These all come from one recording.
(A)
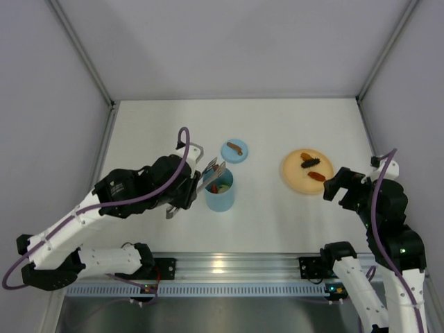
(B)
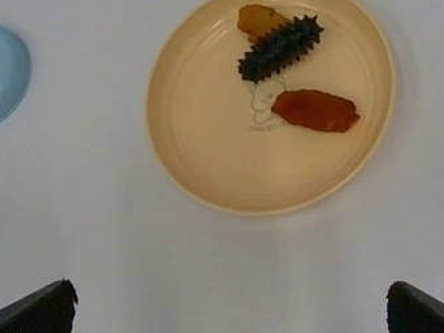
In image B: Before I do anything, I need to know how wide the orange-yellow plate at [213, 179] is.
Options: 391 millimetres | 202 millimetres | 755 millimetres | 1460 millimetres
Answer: 202 millimetres
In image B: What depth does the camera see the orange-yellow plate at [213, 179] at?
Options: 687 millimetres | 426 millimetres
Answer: 426 millimetres
